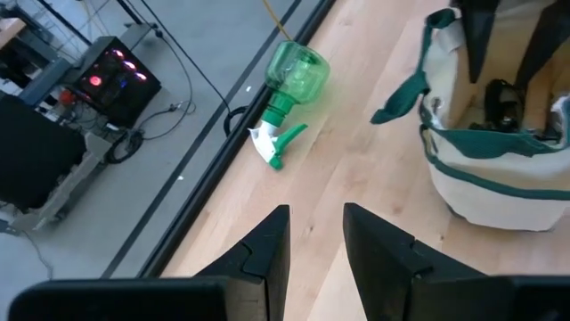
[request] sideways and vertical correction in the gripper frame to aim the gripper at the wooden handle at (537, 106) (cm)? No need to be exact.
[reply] right 19 cm; up 2 cm
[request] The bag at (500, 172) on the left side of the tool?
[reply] no
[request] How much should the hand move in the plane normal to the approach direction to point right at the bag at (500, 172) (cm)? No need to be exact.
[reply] right 14 cm; down 2 cm
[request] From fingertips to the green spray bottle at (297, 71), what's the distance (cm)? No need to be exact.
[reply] 33 cm
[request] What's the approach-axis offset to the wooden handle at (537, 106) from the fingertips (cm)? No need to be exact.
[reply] 13 cm
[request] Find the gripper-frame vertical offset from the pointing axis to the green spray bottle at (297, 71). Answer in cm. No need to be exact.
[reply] up 4 cm
